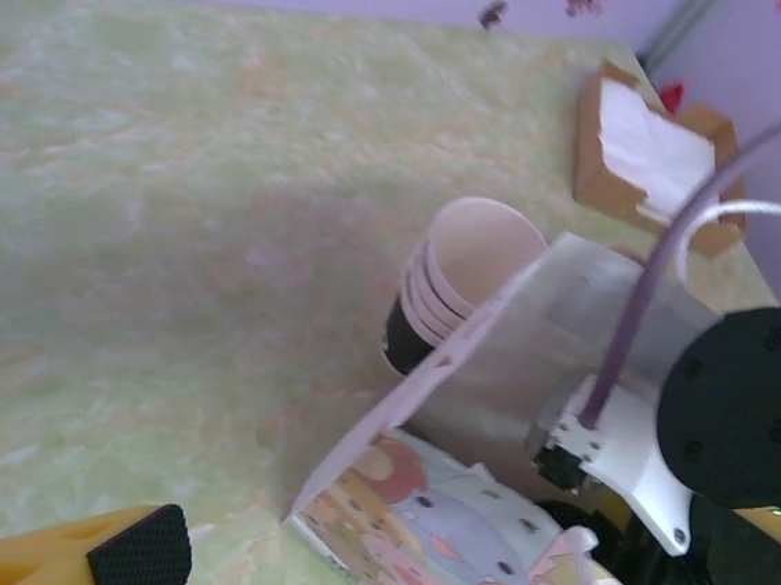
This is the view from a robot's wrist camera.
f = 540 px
Need the left-right offset of the bag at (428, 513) wrt the fingertips.
left: 0.7 cm
In the wrist image, what vertical offset does the bag have from the end effector's pointing axis?
(A) down: 7.9 cm
(B) up: 7.9 cm
(A)
Depth to the bag, please.
(A) 83.5 cm
(B) 40.2 cm
(C) 19.4 cm
(C)
